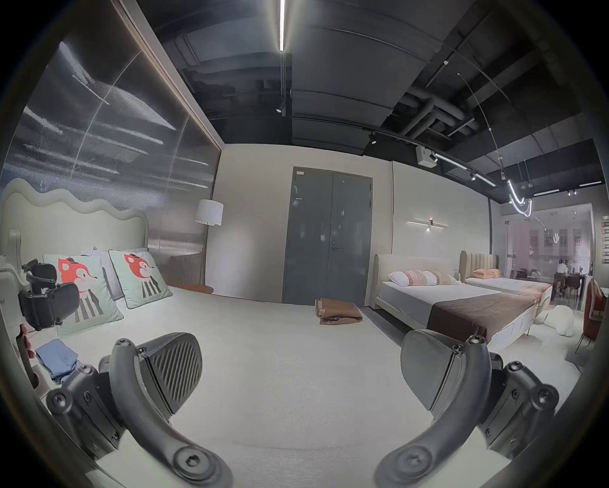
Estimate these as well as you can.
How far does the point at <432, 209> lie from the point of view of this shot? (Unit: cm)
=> 309.5 cm.
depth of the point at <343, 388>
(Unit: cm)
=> 45.5 cm.
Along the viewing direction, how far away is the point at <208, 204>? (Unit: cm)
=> 204.5 cm.
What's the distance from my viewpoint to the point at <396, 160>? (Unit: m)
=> 3.088 m.
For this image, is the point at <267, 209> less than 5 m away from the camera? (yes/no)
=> Yes.
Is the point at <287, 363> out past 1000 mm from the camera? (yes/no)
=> No.
